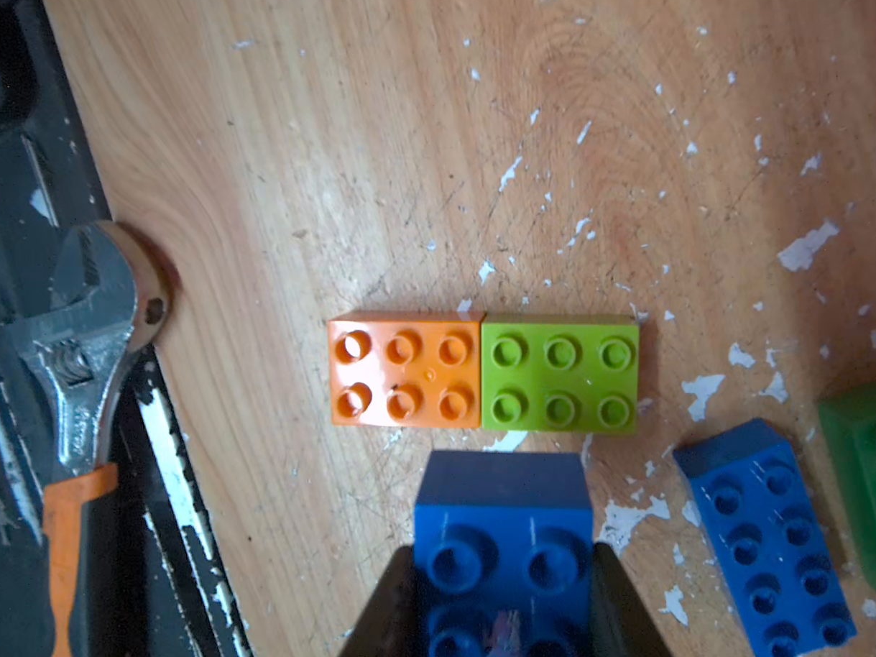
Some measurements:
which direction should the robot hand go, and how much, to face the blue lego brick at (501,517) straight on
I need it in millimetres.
1 mm to the left, then 19 mm up.
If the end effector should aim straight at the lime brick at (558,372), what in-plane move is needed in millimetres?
15 mm to the right, then 2 mm up.
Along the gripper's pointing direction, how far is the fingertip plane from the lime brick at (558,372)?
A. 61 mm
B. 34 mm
A
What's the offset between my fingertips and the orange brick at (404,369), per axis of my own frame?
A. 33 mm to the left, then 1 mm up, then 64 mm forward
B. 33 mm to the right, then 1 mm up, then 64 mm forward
A
